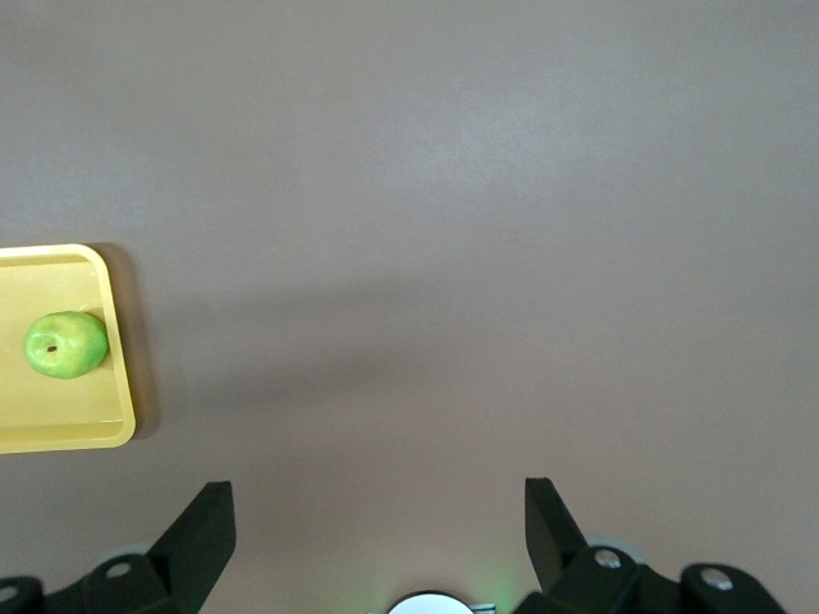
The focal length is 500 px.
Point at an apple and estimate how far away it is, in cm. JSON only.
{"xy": [65, 344], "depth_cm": 56.6}
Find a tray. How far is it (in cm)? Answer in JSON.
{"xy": [77, 432], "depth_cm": 64.1}
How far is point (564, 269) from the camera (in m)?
0.609
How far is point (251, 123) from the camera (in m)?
0.580
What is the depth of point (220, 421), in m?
0.659
